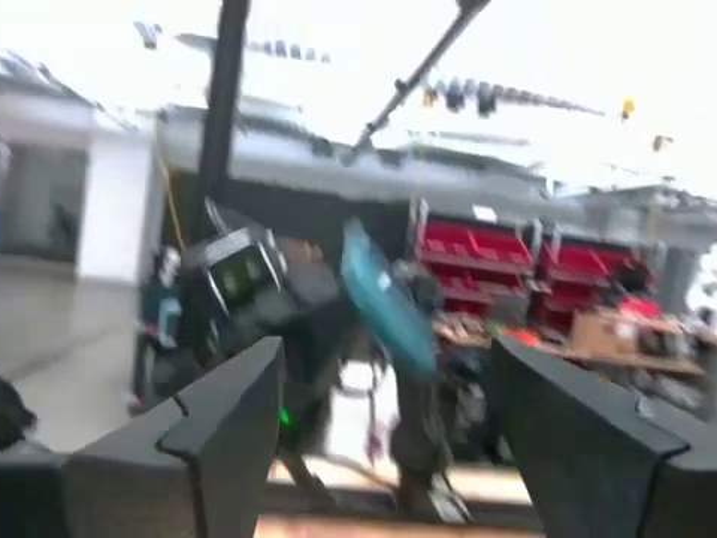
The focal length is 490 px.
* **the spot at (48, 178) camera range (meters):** 4.7
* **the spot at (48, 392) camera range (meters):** 2.9
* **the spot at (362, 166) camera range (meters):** 4.8
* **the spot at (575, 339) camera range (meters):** 3.2
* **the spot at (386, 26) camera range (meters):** 3.4
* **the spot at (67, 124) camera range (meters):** 4.6
